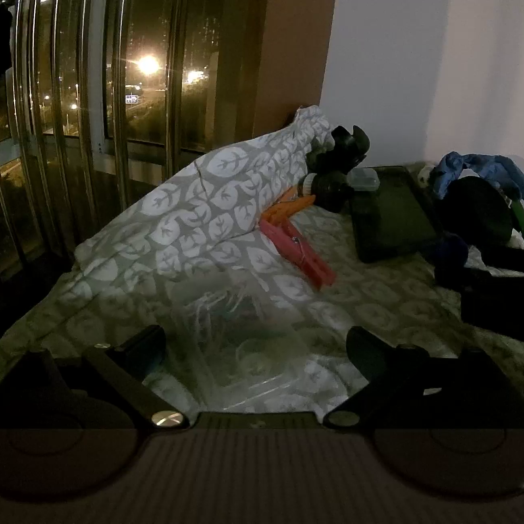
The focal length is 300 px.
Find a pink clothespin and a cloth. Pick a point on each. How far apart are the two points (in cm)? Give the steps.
Pink clothespin: at (287, 239), depth ~ 19.6 cm
Cloth: at (498, 170), depth ~ 19.6 cm
Difference across the image ~ 20.9 cm
Depth difference = 19.6 - 19.6 = 0.0 cm
Distance = sqrt(difference across the image**2 + depth difference**2) = sqrt(20.9**2 + 0.0**2) = 20.9 cm
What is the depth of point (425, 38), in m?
0.201
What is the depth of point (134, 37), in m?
0.328
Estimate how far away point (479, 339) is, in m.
0.145
